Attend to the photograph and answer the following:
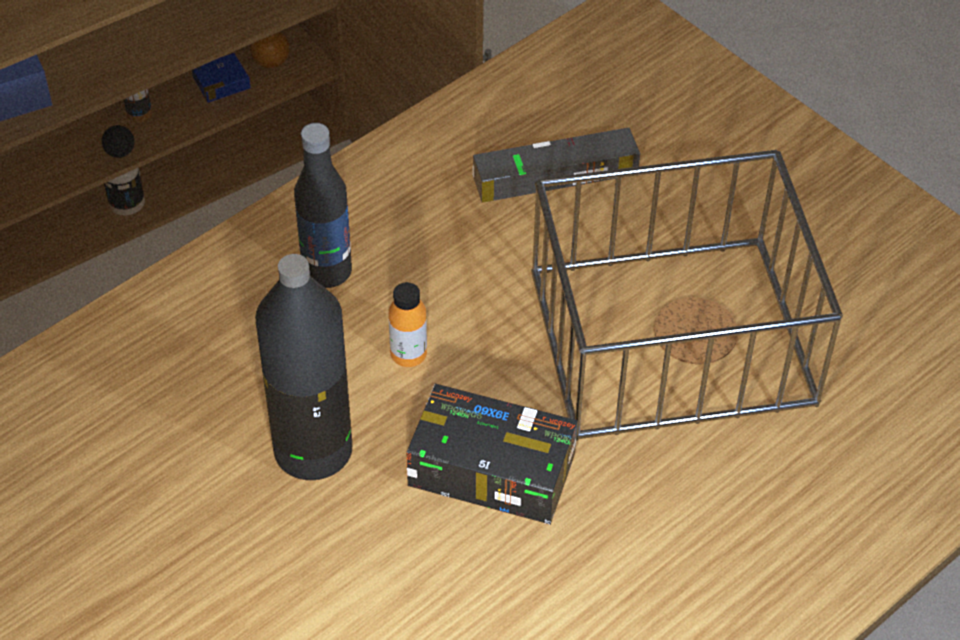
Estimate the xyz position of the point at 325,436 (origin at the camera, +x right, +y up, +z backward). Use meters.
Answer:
(-0.164, -0.124, -1.974)

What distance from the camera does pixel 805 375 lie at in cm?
211.5

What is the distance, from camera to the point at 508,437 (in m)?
1.988

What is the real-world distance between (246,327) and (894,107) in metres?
1.822

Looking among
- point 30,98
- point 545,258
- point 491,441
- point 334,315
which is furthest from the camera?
point 30,98

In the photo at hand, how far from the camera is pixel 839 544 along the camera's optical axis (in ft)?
6.512

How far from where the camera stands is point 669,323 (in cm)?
216.7

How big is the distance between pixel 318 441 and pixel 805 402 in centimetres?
55.1

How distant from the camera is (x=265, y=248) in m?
2.240

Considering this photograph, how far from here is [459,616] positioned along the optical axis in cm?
192.6

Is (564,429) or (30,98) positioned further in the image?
(30,98)

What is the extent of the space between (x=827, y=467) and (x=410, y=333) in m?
0.485

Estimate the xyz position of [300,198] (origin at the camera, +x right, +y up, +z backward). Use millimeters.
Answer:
(-203, 137, -2097)

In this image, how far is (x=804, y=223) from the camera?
6.736ft

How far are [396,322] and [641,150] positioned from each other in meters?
0.460

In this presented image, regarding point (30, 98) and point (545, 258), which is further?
point (30, 98)

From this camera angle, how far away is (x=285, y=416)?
6.381 feet
